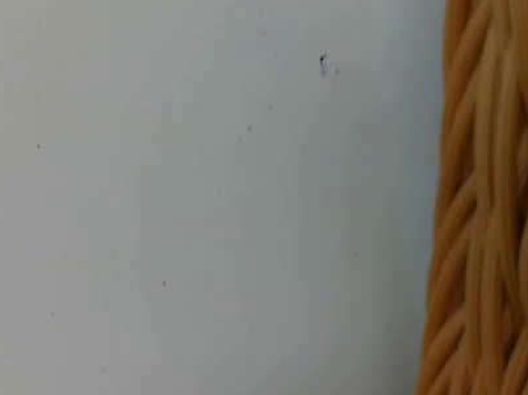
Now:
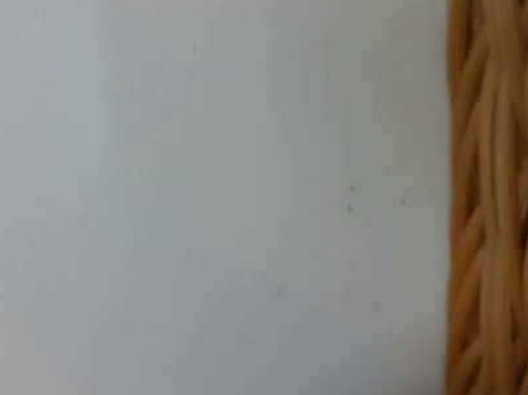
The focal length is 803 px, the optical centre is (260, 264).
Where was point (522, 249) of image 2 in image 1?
moved
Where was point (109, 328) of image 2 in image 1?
out of view
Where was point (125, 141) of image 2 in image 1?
out of view
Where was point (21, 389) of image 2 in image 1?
out of view
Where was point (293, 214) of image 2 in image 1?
out of view
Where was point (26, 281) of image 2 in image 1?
out of view
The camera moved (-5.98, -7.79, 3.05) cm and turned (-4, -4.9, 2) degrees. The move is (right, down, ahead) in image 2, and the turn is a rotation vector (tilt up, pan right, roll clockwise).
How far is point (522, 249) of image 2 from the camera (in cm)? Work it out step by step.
Match in image 1: it moved, so can't triangulate
Estimated depth ≈ 11.2 cm
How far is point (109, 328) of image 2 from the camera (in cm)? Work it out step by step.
Match in image 1: out of view, so can't triangulate
Estimated depth ≈ 11.5 cm
